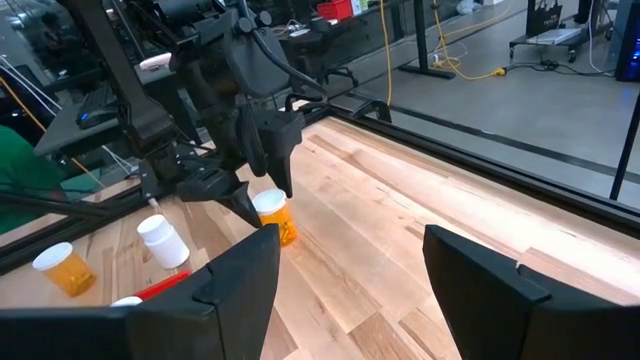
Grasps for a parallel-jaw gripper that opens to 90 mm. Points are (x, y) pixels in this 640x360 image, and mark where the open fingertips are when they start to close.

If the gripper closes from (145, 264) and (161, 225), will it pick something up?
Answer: Yes

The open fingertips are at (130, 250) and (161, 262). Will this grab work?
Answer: No

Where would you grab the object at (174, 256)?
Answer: [[142, 253], [182, 227]]

